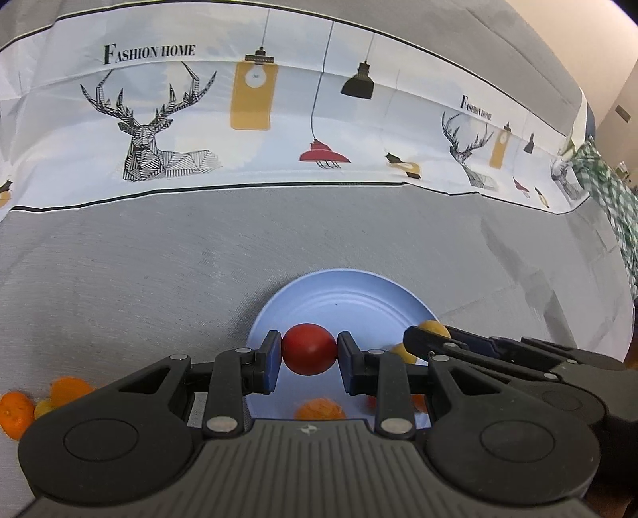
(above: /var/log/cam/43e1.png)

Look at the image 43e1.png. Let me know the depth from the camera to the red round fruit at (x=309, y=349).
Roughly 14.3 centimeters.
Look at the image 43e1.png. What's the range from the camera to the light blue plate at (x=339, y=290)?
Around 27.7 centimeters.
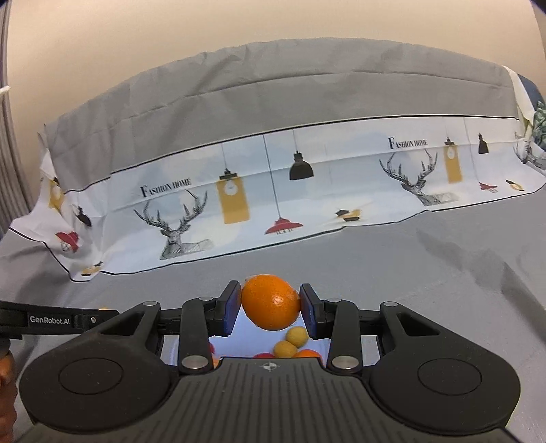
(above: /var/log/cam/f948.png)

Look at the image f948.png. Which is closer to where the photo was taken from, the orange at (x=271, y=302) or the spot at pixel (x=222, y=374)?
Closer: the spot at pixel (x=222, y=374)
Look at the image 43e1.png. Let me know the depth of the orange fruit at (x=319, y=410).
I'd estimate 19.0 centimeters.
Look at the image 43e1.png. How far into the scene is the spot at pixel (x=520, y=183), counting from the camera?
Approximately 67.6 centimeters.
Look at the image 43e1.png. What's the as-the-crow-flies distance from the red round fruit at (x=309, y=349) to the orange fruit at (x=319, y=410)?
About 7.5 centimeters.
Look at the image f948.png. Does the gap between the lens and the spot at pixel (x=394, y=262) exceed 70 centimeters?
Nope.
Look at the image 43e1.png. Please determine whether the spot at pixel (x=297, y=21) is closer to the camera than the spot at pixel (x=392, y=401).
Nope.
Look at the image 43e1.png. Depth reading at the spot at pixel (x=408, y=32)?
35.7 centimeters, roughly.
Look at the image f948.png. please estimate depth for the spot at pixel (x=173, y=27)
About 49.4 centimeters.
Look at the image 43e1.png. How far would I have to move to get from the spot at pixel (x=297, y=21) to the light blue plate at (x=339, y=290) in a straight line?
Somewhere around 37.2 centimeters.
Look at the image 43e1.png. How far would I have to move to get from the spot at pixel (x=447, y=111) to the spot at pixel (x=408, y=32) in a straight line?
Approximately 19.1 centimeters.
